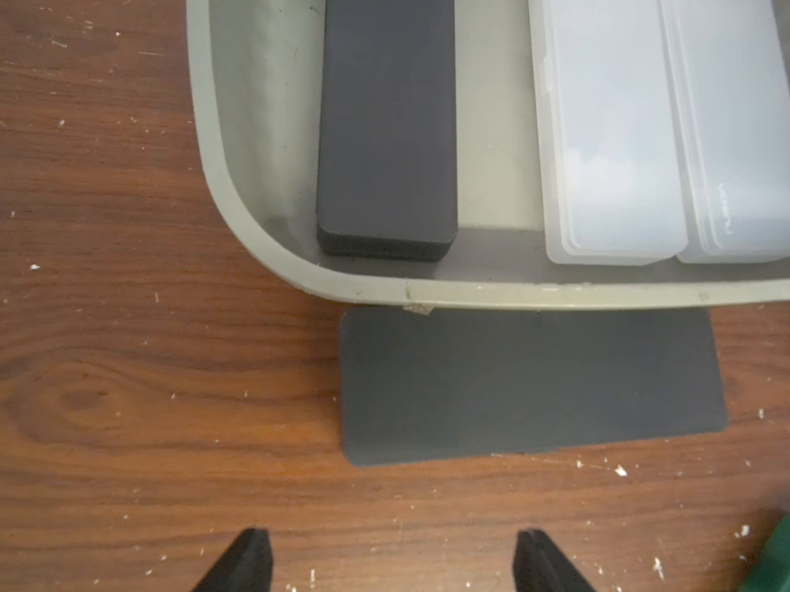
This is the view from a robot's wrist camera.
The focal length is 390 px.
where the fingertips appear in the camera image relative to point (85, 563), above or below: above
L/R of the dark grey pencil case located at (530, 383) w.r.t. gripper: right
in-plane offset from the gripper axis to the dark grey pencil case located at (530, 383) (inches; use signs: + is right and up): 2.7, -1.3
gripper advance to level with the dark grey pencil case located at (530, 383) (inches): 3.7
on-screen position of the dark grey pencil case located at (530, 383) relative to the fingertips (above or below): above
